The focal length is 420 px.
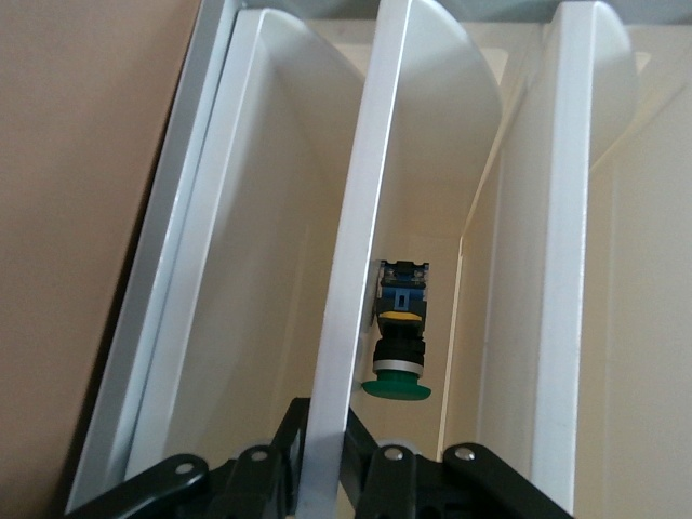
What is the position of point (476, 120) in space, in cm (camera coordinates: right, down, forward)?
(7.2, -8.2, 23.7)

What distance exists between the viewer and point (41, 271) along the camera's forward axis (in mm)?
122

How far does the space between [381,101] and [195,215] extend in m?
0.08

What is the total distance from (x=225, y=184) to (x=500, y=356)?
141 millimetres

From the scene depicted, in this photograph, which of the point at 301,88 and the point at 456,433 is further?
the point at 456,433

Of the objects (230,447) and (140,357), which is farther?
(230,447)

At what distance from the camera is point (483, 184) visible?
314mm

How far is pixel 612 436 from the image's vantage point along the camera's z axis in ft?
0.73

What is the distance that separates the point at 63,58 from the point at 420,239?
0.38 m

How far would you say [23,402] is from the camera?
4.84 inches

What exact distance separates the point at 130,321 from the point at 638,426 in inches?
9.48

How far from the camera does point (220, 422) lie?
0.625ft

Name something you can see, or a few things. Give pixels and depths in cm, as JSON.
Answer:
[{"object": "drawer", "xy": [351, 293], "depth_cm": 13.2}, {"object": "green button", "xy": [399, 336], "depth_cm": 22.6}]

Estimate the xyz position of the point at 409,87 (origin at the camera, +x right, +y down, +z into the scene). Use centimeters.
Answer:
(3.0, -8.7, 20.6)

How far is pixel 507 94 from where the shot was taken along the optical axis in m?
0.22

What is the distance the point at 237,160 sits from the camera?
174 millimetres

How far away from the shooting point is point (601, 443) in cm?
22.9

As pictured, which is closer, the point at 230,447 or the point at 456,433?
the point at 230,447
